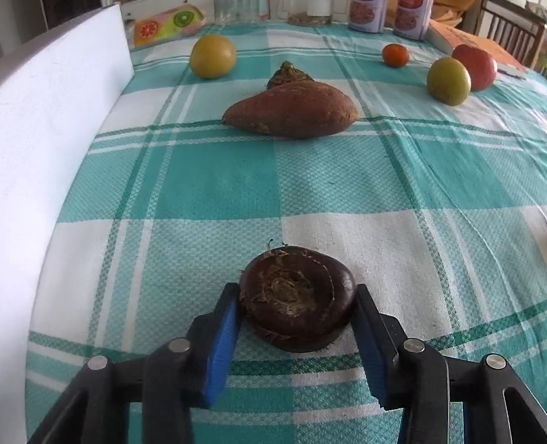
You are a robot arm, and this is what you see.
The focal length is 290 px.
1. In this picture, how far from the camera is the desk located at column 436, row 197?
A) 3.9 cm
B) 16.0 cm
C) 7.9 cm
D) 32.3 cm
B) 16.0 cm
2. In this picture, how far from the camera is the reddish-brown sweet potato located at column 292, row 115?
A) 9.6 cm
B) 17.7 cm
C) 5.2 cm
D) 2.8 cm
B) 17.7 cm
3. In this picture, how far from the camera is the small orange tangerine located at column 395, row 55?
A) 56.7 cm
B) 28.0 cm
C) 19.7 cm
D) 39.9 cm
B) 28.0 cm
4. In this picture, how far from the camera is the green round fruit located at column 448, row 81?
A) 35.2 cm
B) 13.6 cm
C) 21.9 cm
C) 21.9 cm
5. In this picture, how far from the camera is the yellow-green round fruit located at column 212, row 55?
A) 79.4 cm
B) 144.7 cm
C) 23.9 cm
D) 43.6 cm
C) 23.9 cm
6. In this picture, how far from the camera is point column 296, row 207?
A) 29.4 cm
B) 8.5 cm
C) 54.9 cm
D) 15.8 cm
D) 15.8 cm
